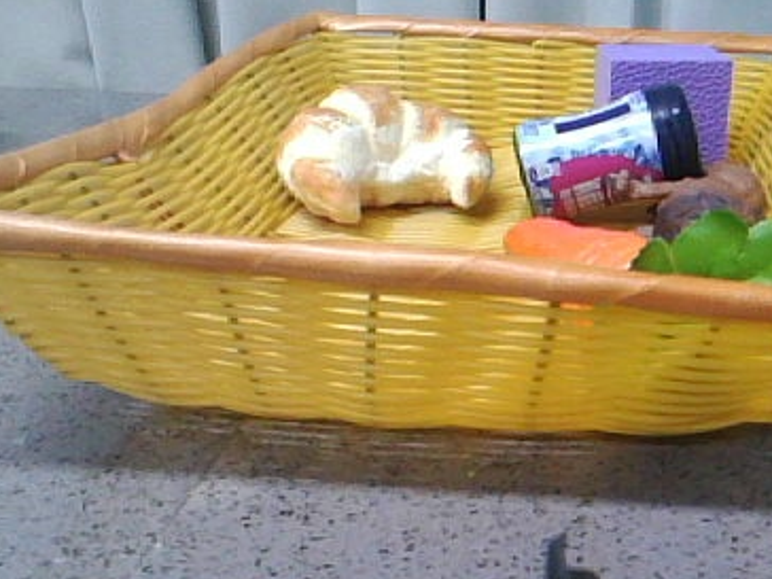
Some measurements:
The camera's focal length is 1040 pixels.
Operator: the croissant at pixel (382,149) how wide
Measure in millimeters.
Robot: Around 57 mm, I'd say.
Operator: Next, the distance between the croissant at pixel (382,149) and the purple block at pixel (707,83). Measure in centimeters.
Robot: Straight line: 15.6 cm.
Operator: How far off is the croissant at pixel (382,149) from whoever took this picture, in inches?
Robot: It's roughly 18.8 in from the lens.
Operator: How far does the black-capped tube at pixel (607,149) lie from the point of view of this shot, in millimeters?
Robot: Estimated at 452 mm.
